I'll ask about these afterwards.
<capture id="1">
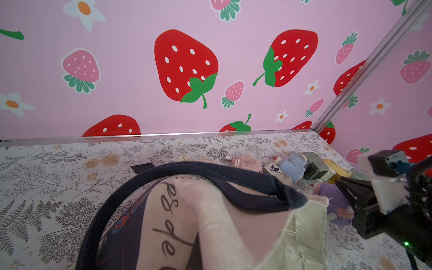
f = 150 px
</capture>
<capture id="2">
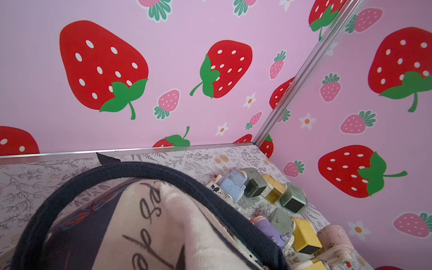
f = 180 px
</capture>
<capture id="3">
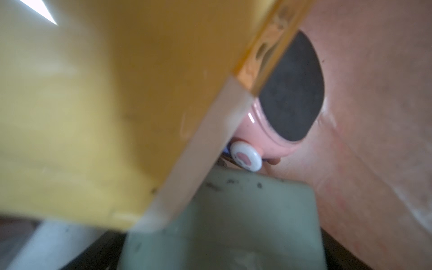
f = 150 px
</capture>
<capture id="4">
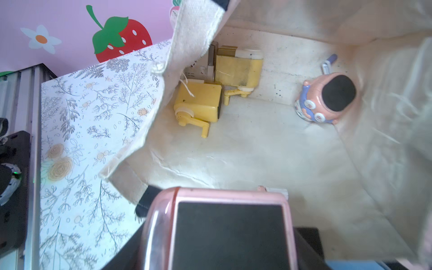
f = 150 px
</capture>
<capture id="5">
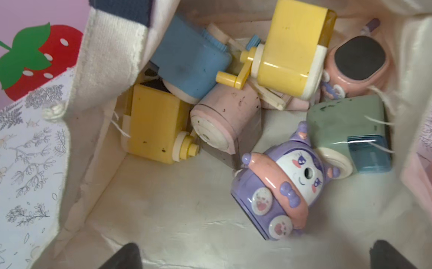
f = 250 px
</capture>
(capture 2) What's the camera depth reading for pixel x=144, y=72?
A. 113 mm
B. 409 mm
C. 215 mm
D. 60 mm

B

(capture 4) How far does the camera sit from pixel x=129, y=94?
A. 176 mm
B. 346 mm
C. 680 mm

B

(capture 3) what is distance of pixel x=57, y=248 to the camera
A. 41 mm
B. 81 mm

B

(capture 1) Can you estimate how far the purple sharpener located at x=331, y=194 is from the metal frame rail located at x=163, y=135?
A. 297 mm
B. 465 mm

B

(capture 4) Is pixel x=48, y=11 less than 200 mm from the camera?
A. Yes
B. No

B

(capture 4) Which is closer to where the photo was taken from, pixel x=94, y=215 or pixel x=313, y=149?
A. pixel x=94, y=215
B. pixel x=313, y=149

A

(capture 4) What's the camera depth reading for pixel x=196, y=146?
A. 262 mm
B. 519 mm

A

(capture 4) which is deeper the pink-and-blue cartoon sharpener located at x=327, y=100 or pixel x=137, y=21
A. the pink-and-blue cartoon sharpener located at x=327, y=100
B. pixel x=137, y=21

B

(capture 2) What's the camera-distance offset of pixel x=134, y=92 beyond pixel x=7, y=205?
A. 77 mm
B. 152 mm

B

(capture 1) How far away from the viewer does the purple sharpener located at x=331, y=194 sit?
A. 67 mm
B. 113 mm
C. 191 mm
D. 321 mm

D

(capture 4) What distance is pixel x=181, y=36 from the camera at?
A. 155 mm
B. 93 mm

B

